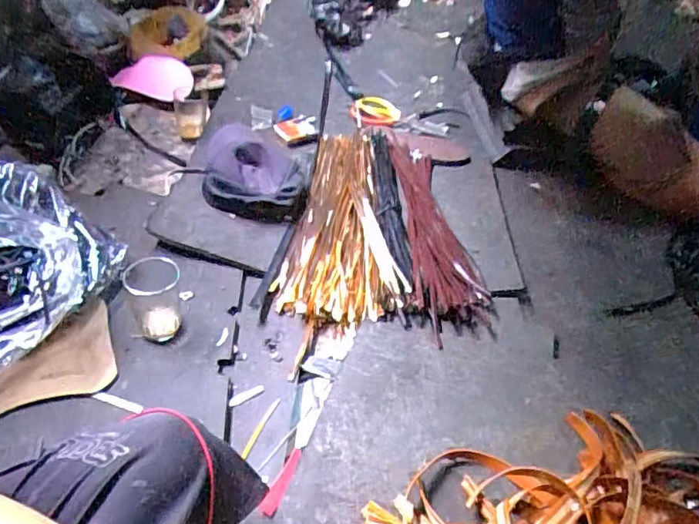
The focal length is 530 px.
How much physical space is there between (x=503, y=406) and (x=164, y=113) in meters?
0.848

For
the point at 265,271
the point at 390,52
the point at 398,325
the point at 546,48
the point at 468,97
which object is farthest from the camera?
the point at 390,52

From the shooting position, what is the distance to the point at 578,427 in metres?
0.613

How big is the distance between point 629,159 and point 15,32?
4.352 ft

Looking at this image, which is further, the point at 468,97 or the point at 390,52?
the point at 390,52

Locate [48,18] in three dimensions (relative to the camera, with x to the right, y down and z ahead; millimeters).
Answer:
(-693, -561, 1194)

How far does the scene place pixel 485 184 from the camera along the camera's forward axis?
3.371ft

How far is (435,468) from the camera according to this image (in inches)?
23.33

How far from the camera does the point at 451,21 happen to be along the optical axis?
58.14 inches

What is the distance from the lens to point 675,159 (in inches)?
38.81

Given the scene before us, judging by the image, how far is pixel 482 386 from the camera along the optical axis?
0.665 meters

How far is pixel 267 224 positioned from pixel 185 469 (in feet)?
1.807

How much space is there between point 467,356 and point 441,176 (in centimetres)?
47.3

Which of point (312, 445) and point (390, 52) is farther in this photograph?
point (390, 52)

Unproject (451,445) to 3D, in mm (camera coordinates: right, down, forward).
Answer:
(118, 211, 610)

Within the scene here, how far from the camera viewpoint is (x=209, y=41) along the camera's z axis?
1.313 metres

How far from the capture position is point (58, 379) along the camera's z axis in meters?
0.615

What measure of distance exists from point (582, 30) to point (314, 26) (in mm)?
667

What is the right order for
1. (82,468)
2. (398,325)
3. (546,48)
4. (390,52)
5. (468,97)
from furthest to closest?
(390,52)
(468,97)
(546,48)
(398,325)
(82,468)

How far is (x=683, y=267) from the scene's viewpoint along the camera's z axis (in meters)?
0.875

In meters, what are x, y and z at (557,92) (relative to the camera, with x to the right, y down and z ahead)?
(0.397, -0.323, 1.017)

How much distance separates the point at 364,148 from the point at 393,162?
0.216ft

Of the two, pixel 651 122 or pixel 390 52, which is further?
pixel 390 52
